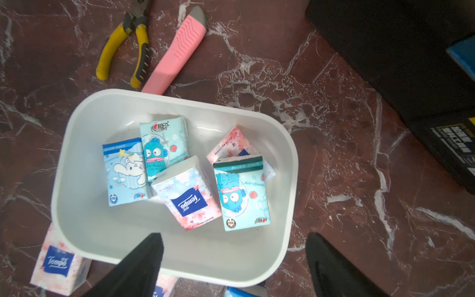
To center on the box near (x=76, y=128), the arm must translate left.
Along the gripper's pointing direction, the box near (x=76, y=128) lies ahead of the fingertips by 10 centimetres.
To point straight at the box near (x=76, y=128), the robot's hand shifts in its camera picture up.
